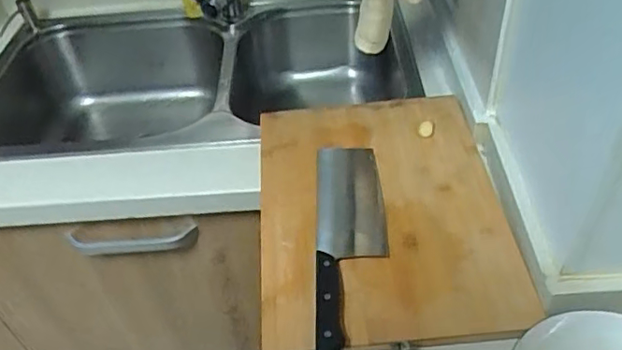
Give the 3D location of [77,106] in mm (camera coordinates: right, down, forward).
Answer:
(-514, -151, 1235)

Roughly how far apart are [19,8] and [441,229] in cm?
97.2

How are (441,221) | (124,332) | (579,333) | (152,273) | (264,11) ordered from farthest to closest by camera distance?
(264,11) → (124,332) → (152,273) → (441,221) → (579,333)

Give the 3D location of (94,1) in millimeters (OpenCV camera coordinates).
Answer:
(-457, -367, 1190)

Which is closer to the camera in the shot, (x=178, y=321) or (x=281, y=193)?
(x=281, y=193)

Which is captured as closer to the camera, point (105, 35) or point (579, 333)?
point (579, 333)

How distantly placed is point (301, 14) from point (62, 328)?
787 mm

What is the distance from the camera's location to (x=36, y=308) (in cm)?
102.5

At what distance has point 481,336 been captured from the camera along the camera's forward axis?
59.2 centimetres

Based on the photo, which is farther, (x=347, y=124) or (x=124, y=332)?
(x=124, y=332)

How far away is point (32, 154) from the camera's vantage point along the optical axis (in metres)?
0.864

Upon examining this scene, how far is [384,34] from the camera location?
0.751 meters

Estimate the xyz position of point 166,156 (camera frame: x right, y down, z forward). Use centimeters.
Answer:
(-22.1, -2.8, 86.3)

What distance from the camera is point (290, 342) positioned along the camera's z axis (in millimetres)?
582

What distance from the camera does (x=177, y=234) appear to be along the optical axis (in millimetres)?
864

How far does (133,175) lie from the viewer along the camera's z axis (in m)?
0.840

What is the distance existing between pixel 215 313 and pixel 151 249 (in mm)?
228

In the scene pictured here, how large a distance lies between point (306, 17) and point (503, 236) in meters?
0.698

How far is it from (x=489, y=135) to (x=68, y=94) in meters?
0.893

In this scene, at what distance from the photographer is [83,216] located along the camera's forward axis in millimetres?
822

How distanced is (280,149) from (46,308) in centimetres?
56.4

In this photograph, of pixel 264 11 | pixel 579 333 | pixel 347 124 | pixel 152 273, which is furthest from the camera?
pixel 264 11

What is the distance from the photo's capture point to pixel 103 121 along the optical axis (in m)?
1.277
